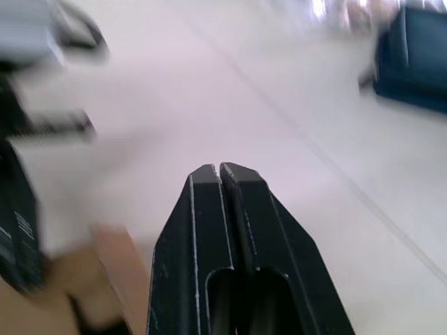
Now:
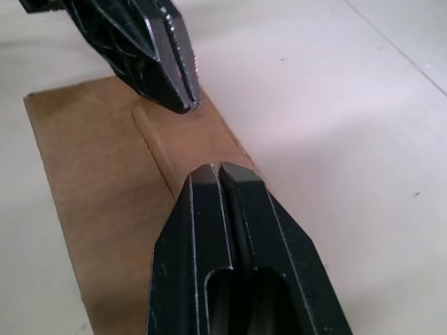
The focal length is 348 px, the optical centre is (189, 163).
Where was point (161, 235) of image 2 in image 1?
on the gripper
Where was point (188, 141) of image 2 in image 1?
[132, 307]
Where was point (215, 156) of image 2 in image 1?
hidden
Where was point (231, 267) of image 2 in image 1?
on the gripper
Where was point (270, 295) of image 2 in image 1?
on the gripper
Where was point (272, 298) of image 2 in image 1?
on the gripper
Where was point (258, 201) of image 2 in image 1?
on the gripper
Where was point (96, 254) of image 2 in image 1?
out of view
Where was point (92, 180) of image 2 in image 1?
out of view
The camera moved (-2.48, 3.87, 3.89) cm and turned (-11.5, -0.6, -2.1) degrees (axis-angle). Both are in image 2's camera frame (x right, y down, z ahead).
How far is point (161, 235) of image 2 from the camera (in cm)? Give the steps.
Match in image 1: it moves with the camera, so can't triangulate
Depth ~ 6.8 cm
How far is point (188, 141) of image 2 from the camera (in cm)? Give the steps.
Match in image 1: (132, 307)
Lens distortion: small
With the camera's turn undone = (132, 307) rotated by (11.5, 0.6, 2.1) degrees = (135, 228)
Parallax in y = 228 - 141 = 87 px
Pixels from centre = 228 - 163 = 65 px
Depth = (focal length * move down - pixels from centre * move ahead) / parallax = (348 * 3.87 - 65 * 3.89) / 87 = (1346.76 - 252.85) / 87 = 1093.91 / 87 = 12.6 cm
